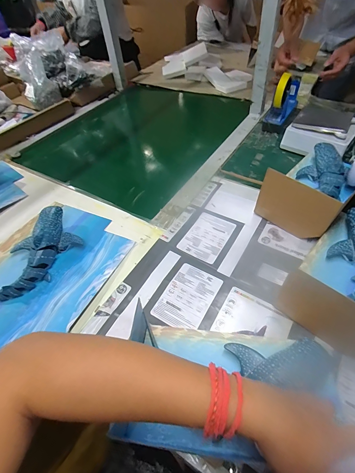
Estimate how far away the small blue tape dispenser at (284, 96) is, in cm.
88.2
